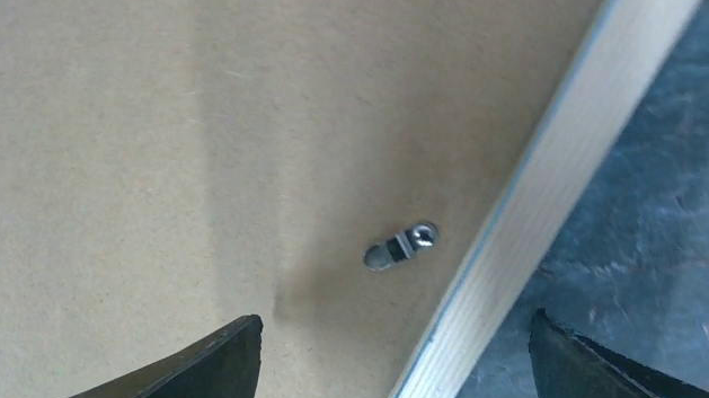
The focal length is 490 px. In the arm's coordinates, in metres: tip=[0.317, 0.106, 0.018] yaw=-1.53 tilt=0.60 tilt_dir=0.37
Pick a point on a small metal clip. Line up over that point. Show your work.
Small metal clip: pixel (387, 254)
Going straight down, the gripper lands at: (402, 310)
Offset right in the picture ≈ -0.004 m
Offset up in the picture ≈ 0.019 m
Picture right, in the arm's axes = (cos(yaw), sin(yaw)) = (cos(-1.53), sin(-1.53)) = (0.041, -0.999)
Picture up, in the arm's axes = (-sin(yaw), cos(yaw)) = (0.999, 0.041)
Move = offset right × picture right + offset up × picture up = -0.004 × (0.041, -0.999) + 0.019 × (0.999, 0.041) = (0.019, 0.005) m
Target = tip + move = (0.317, 0.106) + (0.019, 0.005) = (0.336, 0.111) m
Length of the move = √(0.019² + 0.005²) = 0.01965 m
Lined up before moving (within 0.02 m)? 0.01965 < 0.02, so yes
